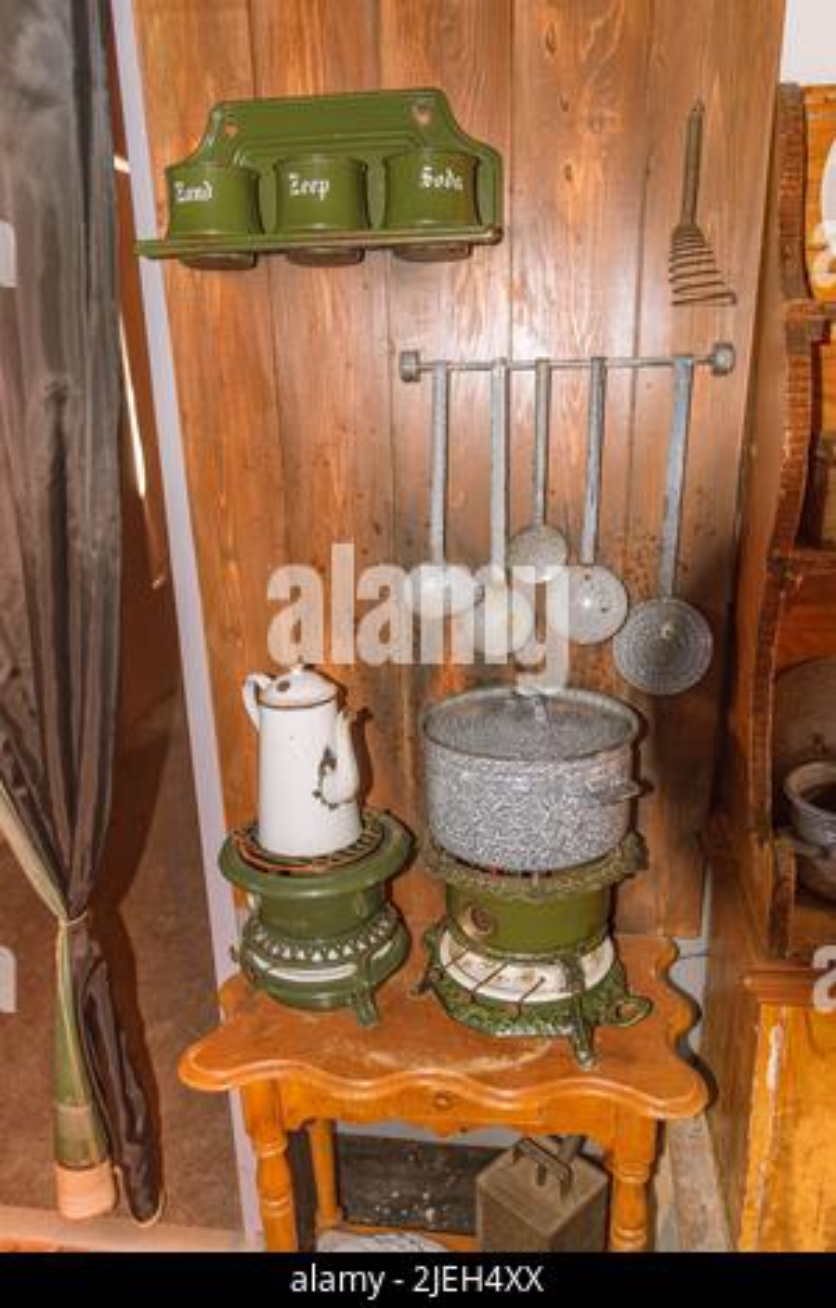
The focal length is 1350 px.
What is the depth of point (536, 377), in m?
1.629
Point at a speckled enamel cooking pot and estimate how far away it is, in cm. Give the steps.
Position in the image: (528, 776)
Edges: (424, 776), (631, 776)
Apparent span = 631 - 424 = 207 px
Actual span ~ 23.4 cm
Distance = focal length * actual span / apparent span = 1350 * 23.4 / 207 = 152.6 cm
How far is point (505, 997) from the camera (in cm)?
158.2
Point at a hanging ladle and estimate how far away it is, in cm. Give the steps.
Position in the image: (667, 617)
Edges: (659, 693), (686, 355)
Apparent span = sqrt((686 - 659)**2 + (693 - 355)**2) = 339 px
Actual span ~ 42.5 cm
Distance = focal length * actual span / apparent span = 1350 * 42.5 / 339 = 169.2 cm
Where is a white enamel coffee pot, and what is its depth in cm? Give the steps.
Position in the image: (302, 765)
Edges: (291, 670), (316, 854)
Apparent span = sqrt((316 - 291)**2 + (854 - 670)**2) = 186 px
Actual span ~ 22.1 cm
Distance = focal length * actual span / apparent span = 1350 * 22.1 / 186 = 160.4 cm
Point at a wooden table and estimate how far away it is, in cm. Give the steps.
Position in the image: (450, 1083)
Edges: (188, 1083), (700, 1083)
Apparent span = 700 - 188 = 512 px
Actual span ~ 59.4 cm
Distance = focal length * actual span / apparent span = 1350 * 59.4 / 512 = 156.6 cm
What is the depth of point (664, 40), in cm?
151.7
